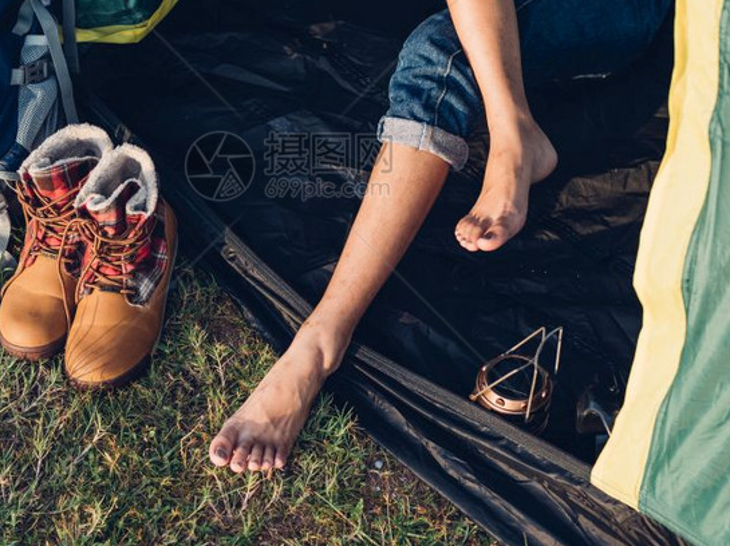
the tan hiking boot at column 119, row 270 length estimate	31 centimeters
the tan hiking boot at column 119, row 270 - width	11 centimeters
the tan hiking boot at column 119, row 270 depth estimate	168 centimeters
